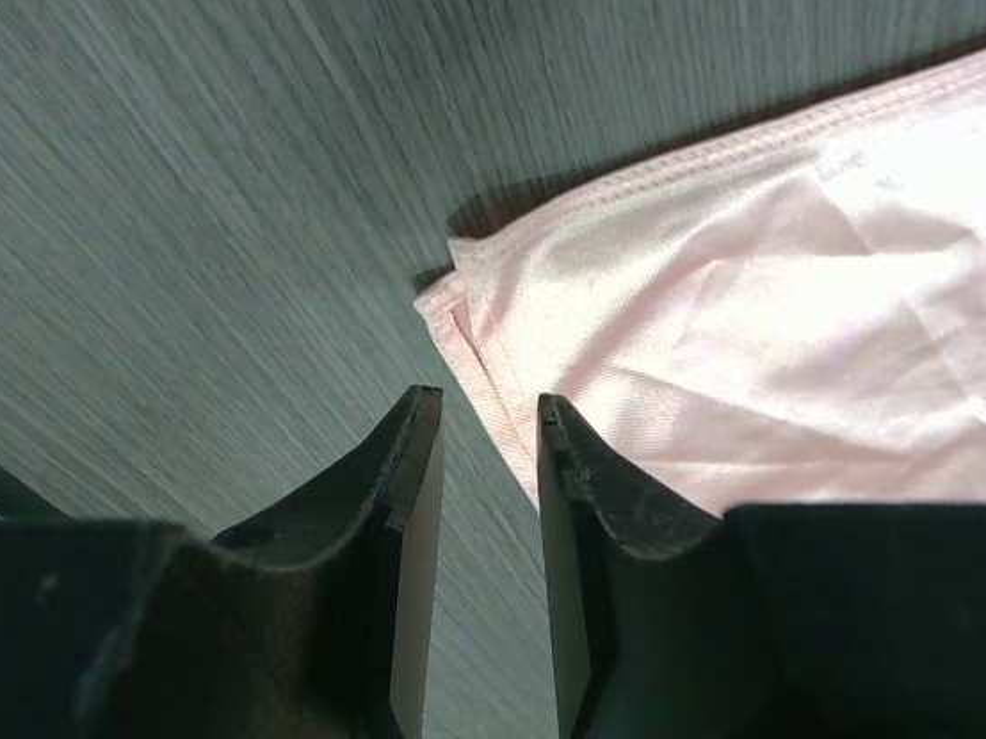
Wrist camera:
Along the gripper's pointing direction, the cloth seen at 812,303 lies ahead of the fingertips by 5 centimeters.
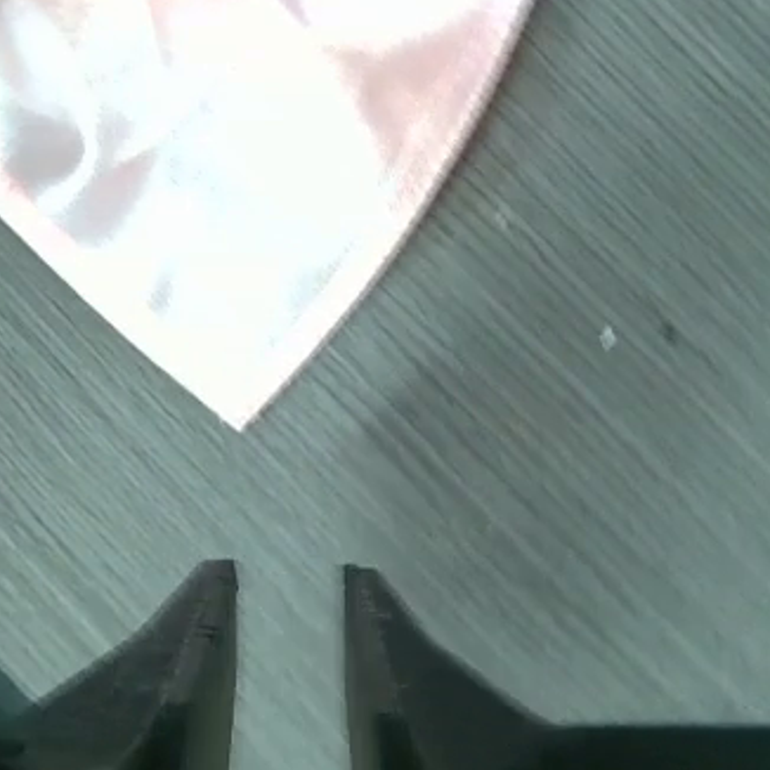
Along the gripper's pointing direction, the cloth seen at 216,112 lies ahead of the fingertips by 12 centimeters.
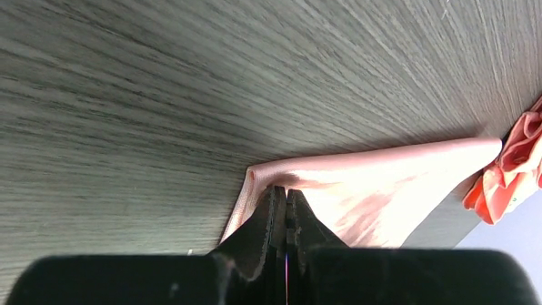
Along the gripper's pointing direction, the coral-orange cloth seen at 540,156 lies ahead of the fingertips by 13 centimeters.
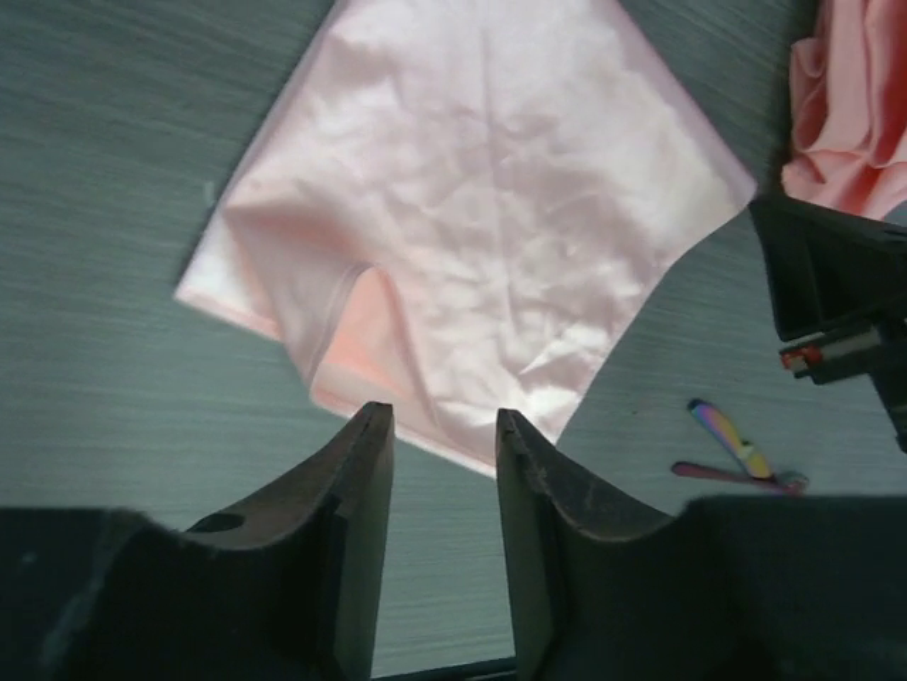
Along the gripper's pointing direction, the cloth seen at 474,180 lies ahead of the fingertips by 17 centimeters.
